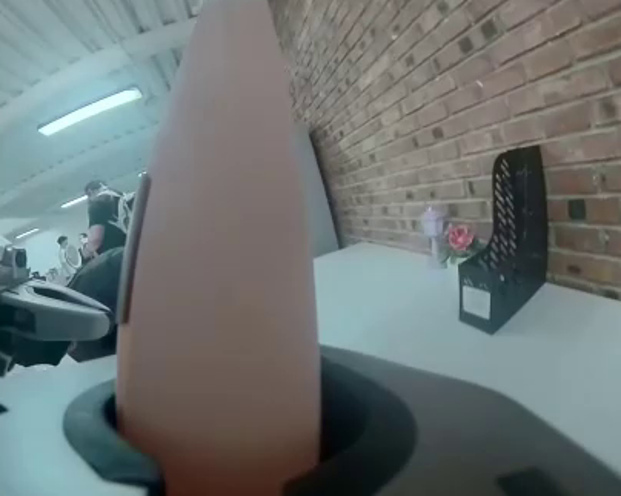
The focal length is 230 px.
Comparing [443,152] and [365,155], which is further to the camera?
[365,155]

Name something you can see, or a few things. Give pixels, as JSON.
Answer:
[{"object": "folder", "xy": [217, 298]}]

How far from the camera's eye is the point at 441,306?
22.38 inches

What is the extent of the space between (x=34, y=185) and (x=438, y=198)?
17.200ft

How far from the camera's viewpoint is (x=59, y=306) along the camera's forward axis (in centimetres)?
12.0

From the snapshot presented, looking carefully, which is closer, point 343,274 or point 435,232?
point 435,232

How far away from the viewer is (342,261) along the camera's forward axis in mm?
1110

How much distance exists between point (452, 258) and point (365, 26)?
0.82 m

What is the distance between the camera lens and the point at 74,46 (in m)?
0.82

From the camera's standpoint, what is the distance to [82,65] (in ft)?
3.30

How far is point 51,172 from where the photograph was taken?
7.004 ft

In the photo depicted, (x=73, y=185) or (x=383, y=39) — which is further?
(x=73, y=185)

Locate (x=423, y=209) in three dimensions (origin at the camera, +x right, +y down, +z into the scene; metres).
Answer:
(0.414, -0.131, 0.847)

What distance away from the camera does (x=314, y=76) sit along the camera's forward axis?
111.0 centimetres

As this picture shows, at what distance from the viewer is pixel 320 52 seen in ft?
3.15

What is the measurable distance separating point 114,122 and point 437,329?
3.81 m

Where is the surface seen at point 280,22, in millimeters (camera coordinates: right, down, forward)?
(-83, -1417, 1094)

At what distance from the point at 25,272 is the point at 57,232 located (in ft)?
15.26
